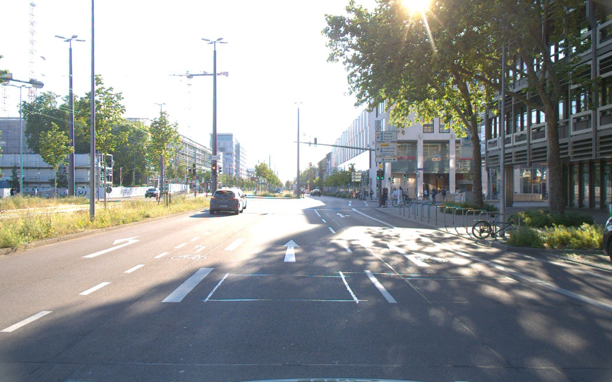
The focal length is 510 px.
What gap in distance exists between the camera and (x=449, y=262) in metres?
11.9

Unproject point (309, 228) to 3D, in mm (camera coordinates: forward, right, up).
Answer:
(21065, -72, -1589)

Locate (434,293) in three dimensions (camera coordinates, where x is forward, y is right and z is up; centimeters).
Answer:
(807, 194, -159)

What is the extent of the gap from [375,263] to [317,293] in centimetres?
356

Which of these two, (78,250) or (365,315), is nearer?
(365,315)

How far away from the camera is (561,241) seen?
1561 cm

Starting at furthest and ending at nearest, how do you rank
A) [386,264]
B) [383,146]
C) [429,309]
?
[383,146] > [386,264] > [429,309]

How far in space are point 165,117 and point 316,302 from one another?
27.1 metres

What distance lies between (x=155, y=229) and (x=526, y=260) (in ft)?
41.5

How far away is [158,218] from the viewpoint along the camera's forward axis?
935 inches

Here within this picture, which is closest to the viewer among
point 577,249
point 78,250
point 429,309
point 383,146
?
point 429,309

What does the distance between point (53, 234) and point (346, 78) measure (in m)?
15.4

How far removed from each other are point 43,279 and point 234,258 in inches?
160

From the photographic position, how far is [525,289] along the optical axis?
8699mm

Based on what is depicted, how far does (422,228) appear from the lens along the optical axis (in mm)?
23030

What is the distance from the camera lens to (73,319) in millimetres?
6065

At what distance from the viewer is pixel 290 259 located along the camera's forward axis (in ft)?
37.5

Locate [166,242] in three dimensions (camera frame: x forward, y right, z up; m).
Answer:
(14.59, -4.09, -1.47)

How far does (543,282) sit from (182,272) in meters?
6.64

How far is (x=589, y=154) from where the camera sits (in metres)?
29.3

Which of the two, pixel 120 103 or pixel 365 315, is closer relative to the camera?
pixel 365 315

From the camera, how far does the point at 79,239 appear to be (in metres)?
14.7

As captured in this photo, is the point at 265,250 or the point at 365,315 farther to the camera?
the point at 265,250
